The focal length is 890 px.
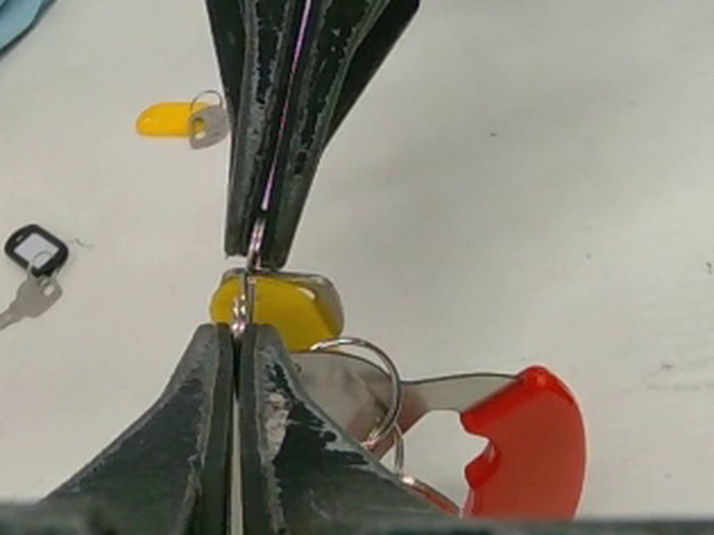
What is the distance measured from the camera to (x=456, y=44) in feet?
1.366

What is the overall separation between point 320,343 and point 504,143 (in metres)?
0.226

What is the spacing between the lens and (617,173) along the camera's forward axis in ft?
1.117

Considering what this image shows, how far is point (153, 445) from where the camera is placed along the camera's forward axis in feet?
0.301

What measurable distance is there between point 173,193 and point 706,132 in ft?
0.756

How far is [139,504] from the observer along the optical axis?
0.076 m

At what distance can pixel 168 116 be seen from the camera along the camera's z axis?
455 millimetres

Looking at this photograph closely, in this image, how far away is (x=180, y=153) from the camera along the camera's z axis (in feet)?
1.428

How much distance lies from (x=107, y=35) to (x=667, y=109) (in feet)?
1.111

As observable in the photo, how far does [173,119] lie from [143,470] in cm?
38.8

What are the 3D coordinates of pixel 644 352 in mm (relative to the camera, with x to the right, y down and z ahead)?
(90, 26, 293)

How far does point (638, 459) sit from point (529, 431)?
0.103m

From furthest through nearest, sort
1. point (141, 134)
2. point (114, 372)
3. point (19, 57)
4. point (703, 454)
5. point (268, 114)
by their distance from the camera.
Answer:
1. point (19, 57)
2. point (141, 134)
3. point (114, 372)
4. point (703, 454)
5. point (268, 114)

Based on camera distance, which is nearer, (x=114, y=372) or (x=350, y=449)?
(x=350, y=449)

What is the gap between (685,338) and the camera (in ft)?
0.956

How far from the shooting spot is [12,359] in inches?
15.15

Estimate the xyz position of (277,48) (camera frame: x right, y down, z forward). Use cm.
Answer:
(-1.4, -3.7, 14.9)

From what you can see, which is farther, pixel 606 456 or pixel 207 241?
pixel 207 241

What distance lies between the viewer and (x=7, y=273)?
1.389 feet

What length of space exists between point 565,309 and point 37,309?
236 millimetres

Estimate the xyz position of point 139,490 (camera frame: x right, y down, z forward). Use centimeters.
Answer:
(-2.0, 2.0, 7.9)

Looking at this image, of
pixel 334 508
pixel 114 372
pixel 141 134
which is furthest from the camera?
pixel 141 134

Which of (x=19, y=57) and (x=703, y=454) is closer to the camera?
(x=703, y=454)
